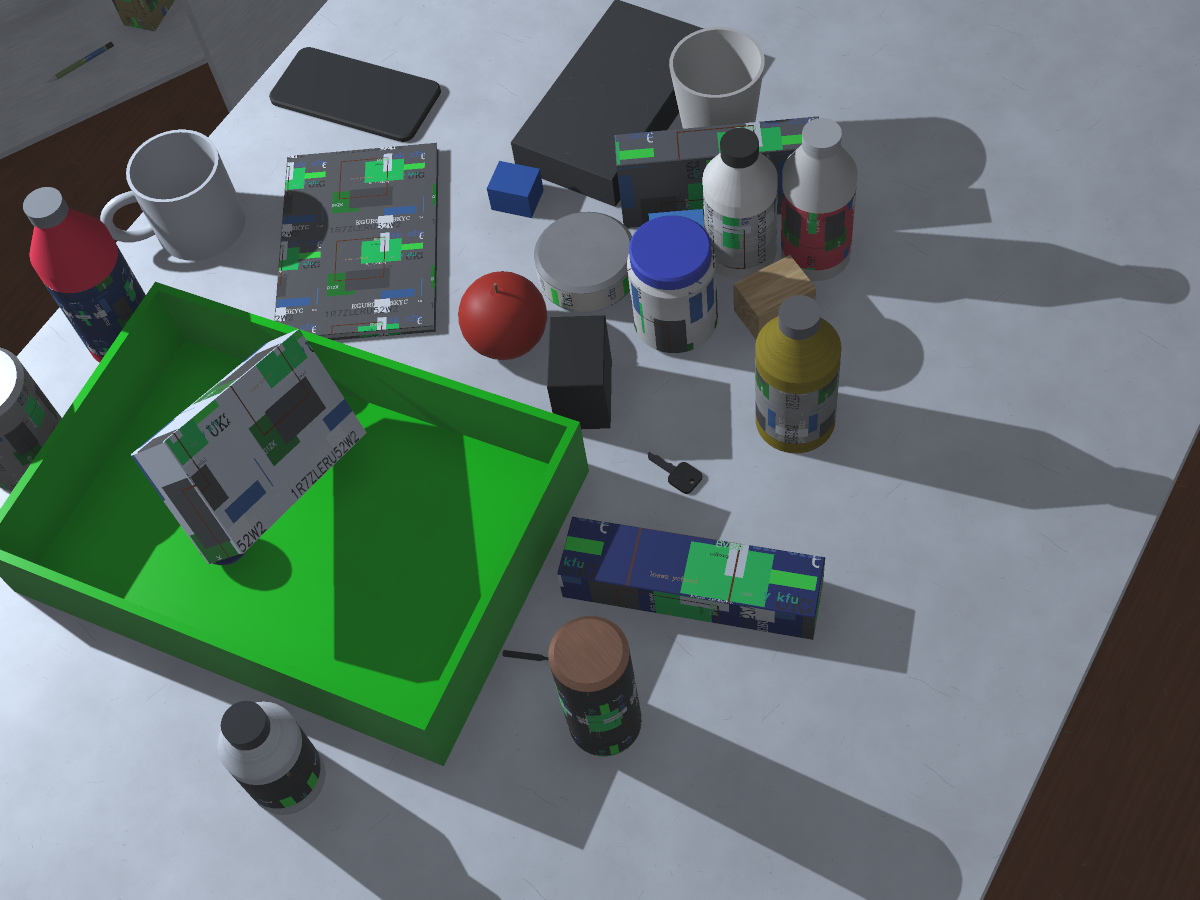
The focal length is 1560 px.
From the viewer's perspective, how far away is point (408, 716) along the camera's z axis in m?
1.063

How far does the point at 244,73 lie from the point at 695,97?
47.28 inches

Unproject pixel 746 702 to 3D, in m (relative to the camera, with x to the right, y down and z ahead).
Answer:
(0.106, 0.182, 1.126)

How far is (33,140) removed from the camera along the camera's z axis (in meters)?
2.415

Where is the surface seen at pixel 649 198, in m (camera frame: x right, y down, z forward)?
(0.042, -0.212, 1.318)

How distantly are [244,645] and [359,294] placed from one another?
0.323 metres

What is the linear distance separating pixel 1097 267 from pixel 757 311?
0.290 meters

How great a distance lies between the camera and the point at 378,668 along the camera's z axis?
45.73 inches

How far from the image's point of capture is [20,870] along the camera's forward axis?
1.111 meters

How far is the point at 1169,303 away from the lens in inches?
49.80

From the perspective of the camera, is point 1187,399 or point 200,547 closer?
point 200,547

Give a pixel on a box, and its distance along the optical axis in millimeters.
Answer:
(580, 370), 1203 millimeters

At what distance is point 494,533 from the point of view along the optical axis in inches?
47.63

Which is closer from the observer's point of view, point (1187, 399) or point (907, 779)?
point (907, 779)

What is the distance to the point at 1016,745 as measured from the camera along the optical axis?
1.093 metres

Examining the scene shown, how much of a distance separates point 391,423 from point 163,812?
34.9cm

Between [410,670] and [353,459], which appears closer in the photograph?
[410,670]

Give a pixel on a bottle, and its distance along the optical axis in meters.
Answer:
(270,756), 1.042 meters

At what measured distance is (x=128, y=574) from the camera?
48.02 inches
